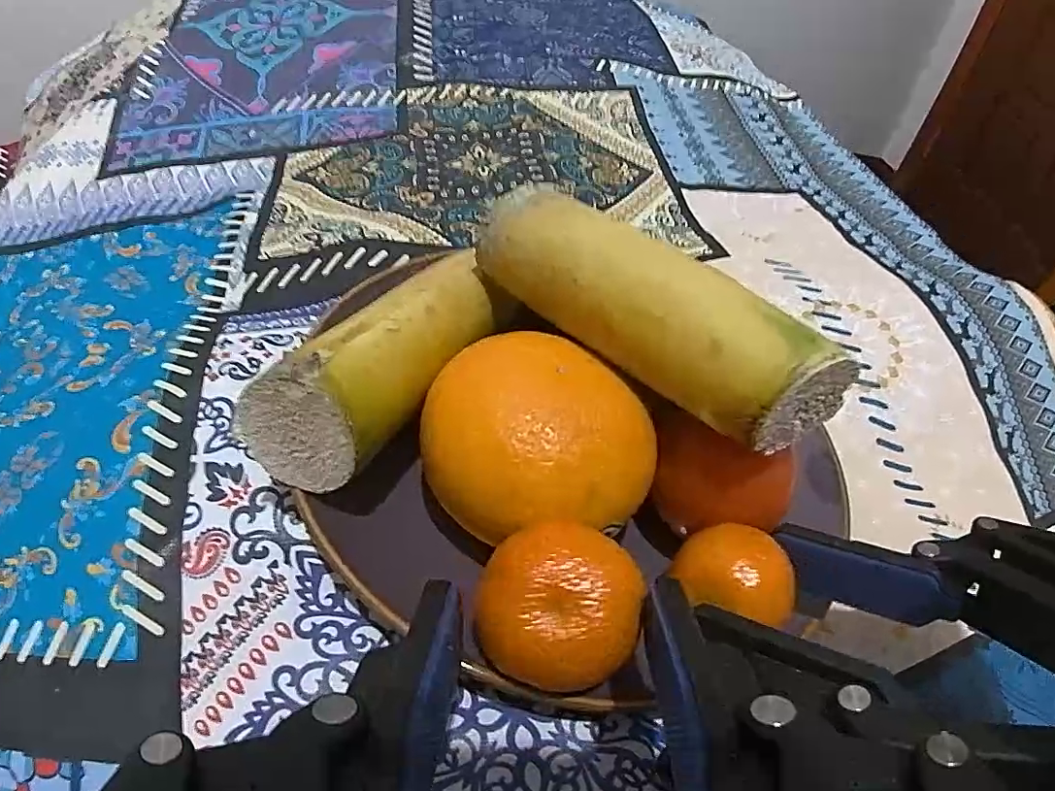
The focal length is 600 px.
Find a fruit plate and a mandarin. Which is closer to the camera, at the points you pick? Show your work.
Fruit plate: at (380, 531), depth ≈ 15.1 cm
Mandarin: at (558, 597), depth ≈ 12.1 cm
Comparison: 12.1 < 15.1
Answer: mandarin
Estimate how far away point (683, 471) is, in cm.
16.2
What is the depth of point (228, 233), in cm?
25.0
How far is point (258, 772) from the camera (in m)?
0.061
